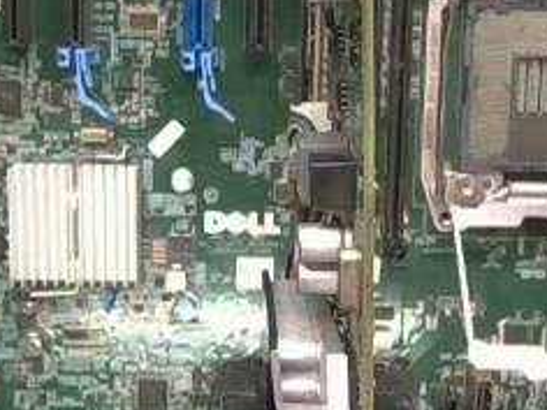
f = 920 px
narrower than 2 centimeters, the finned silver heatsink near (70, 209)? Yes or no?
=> No.
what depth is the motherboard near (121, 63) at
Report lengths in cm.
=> The motherboard near (121, 63) sits about 31.3 centimeters away.
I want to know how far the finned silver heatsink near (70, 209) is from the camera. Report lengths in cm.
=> That's 31.6 centimeters.
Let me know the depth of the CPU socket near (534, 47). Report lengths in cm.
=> The depth is 31.3 centimeters.
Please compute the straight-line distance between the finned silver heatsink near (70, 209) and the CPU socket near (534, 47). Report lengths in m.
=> The distance is about 0.169 meters.
